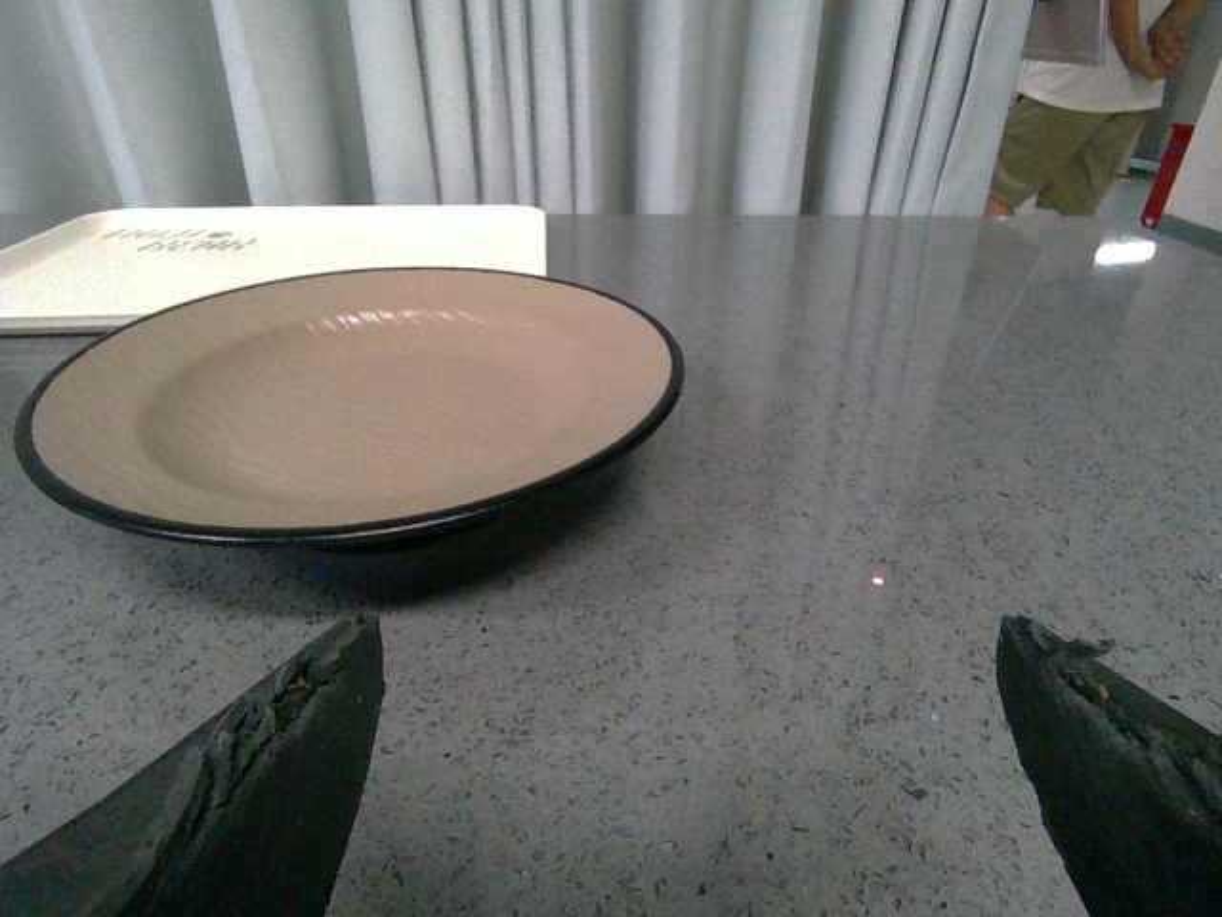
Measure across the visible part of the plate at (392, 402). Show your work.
True span ≈ 20.6 cm
Edges: (17, 433), (681, 382)
Span in the image = √((681 − 17)² + (433 − 382)²) = 666 px
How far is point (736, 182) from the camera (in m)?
0.708
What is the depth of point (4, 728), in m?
0.192
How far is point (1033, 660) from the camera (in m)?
0.093
